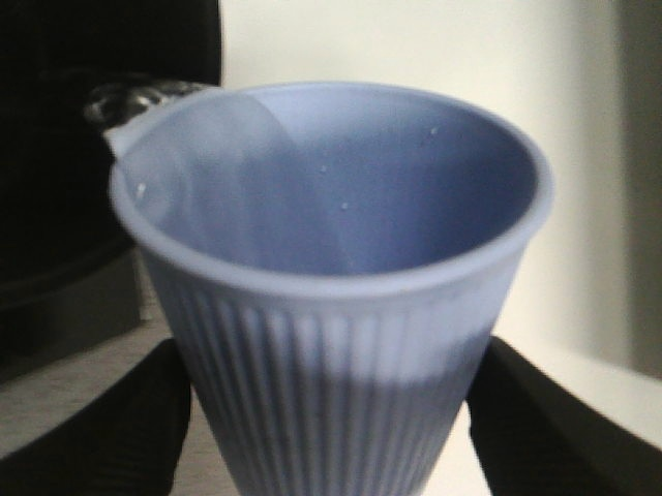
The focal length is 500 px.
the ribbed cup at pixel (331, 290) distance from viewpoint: 71 mm
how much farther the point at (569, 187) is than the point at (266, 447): 222 mm
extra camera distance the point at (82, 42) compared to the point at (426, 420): 103 mm
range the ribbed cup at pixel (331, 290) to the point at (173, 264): 26 mm
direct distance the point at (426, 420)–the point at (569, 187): 267 mm
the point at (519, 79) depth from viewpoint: 319 mm
